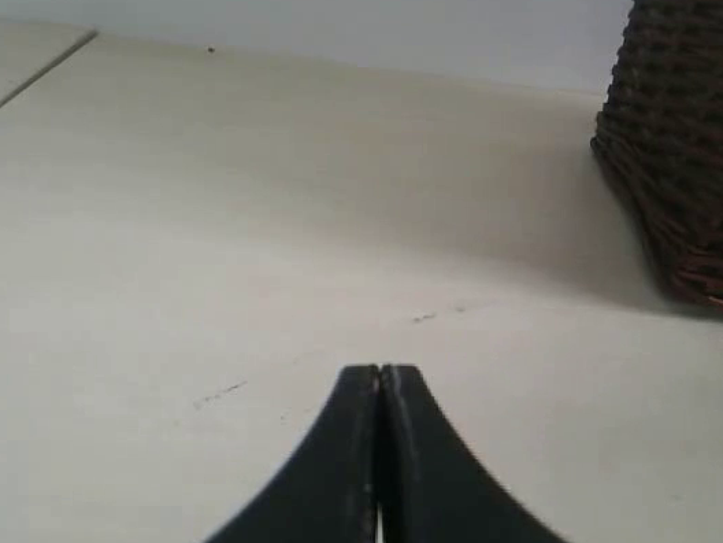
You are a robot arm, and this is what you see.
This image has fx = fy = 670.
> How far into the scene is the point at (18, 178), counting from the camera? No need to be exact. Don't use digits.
eighteen inches
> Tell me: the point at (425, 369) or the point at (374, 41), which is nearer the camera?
the point at (425, 369)
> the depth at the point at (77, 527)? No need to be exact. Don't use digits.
eleven inches
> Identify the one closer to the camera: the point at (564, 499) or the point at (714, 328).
the point at (564, 499)
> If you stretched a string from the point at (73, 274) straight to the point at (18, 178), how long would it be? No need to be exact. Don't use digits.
five inches
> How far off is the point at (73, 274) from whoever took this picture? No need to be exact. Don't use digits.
sixteen inches
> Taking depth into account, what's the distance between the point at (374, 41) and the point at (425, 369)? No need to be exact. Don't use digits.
sixteen inches
